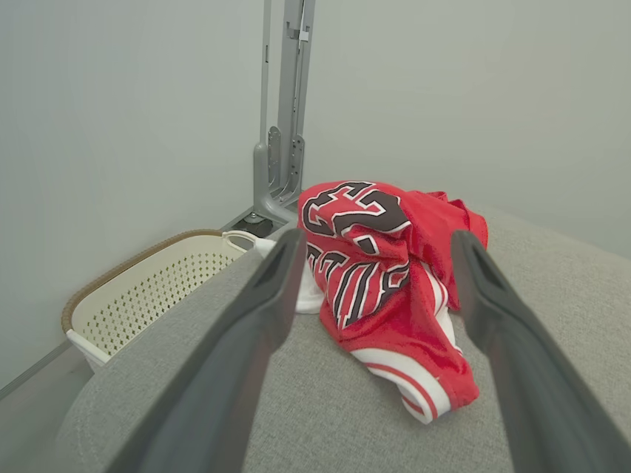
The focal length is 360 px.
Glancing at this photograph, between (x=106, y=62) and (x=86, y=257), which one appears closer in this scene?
(x=106, y=62)

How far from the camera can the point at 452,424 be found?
23.6cm

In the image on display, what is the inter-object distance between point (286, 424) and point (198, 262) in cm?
55.9

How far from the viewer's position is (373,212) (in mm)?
252

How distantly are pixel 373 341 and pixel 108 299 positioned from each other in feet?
1.733

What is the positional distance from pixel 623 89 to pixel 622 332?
51.4 cm

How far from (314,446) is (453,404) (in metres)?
0.091

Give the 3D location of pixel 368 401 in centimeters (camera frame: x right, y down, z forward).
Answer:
(3.7, 11.4, 24.9)

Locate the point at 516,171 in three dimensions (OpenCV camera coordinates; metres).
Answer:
(0.432, -0.141, 0.719)

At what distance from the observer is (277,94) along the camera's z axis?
2.814ft

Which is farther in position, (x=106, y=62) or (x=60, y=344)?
(x=60, y=344)

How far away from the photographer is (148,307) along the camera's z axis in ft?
2.313

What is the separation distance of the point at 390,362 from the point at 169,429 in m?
0.206

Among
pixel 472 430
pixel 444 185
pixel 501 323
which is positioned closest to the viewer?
pixel 501 323

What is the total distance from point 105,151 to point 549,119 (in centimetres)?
77.1

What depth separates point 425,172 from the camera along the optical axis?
2.727ft

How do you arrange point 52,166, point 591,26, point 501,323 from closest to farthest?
point 501,323 < point 52,166 < point 591,26

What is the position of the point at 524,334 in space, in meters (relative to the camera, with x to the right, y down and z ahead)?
(0.042, 0.020, 0.068)

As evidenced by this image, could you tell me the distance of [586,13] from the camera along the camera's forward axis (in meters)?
0.540

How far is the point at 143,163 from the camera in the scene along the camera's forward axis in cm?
61.4

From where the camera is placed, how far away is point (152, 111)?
1.937ft

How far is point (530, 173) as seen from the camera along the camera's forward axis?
0.705 meters

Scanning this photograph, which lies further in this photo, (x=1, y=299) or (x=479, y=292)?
(x=1, y=299)
